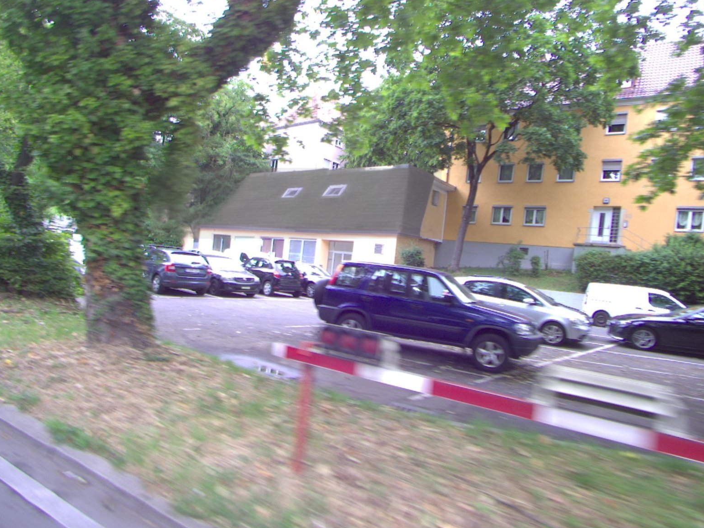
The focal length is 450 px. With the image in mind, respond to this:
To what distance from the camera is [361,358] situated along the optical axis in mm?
7841

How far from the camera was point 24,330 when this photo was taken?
5.84 meters

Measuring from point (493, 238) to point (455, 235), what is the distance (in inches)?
105

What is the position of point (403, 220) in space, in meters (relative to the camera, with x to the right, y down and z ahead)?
(3.19, -2.60, 28.04)

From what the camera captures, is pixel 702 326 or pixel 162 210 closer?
pixel 162 210

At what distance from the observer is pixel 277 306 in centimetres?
1484

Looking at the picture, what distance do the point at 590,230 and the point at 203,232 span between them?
1315 inches

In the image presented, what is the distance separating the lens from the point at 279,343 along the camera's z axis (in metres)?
8.52

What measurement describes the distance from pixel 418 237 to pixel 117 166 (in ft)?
85.4

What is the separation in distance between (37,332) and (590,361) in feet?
34.1

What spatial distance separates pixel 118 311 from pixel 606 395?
273 inches

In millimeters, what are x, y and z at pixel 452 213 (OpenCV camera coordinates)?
(7105, -3418, 31847)

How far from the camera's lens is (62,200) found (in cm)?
429

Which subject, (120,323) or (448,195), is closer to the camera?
(120,323)

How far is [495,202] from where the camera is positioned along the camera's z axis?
30249 mm

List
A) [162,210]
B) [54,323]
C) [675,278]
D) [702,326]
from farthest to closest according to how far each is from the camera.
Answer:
[675,278], [702,326], [54,323], [162,210]

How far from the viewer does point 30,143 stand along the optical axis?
427 cm

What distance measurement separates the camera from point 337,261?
34632mm

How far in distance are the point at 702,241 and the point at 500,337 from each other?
18.7m

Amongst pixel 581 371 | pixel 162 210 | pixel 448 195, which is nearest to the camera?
pixel 162 210

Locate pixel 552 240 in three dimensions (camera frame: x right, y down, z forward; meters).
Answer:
(12.58, -1.40, 28.09)

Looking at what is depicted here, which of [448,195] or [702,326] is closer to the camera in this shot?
[702,326]

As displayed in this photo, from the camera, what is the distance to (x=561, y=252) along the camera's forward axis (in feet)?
91.1
